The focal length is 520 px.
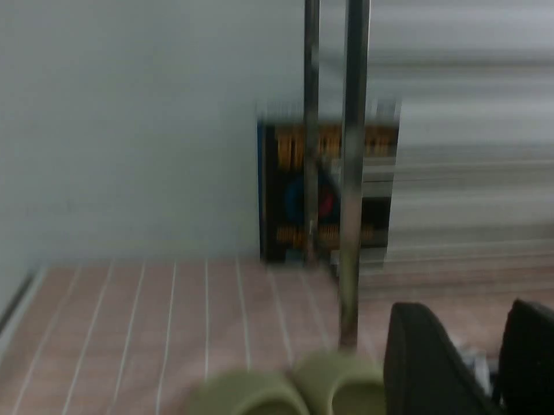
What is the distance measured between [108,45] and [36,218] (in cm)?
27.9

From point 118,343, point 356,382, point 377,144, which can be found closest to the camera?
point 356,382

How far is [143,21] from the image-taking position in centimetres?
65.7

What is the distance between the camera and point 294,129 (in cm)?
68.6

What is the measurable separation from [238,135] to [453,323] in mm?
379

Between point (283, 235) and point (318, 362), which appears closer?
point (318, 362)

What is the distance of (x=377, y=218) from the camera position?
2.406 feet

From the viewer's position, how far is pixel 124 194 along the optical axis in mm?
763

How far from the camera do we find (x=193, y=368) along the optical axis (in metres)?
0.512

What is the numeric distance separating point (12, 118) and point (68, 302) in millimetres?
267

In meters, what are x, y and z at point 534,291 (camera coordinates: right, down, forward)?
(0.305, 0.100, 0.625)

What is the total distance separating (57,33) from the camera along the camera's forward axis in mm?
650

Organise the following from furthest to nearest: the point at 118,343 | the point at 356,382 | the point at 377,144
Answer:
the point at 377,144 → the point at 118,343 → the point at 356,382

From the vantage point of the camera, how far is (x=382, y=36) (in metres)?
0.695

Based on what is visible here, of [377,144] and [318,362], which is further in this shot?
[377,144]

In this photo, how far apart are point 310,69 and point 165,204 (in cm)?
29.9

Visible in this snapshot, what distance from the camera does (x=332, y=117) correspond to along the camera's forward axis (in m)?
0.686

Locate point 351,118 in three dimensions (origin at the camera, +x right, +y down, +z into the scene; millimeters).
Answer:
(62, -74, 436)

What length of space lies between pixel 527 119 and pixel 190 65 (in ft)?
1.599

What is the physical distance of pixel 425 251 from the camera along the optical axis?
706 mm

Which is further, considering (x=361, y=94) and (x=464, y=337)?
(x=464, y=337)

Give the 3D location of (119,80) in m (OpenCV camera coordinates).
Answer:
(-0.207, -0.167, 0.688)

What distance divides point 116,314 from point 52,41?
35.1cm
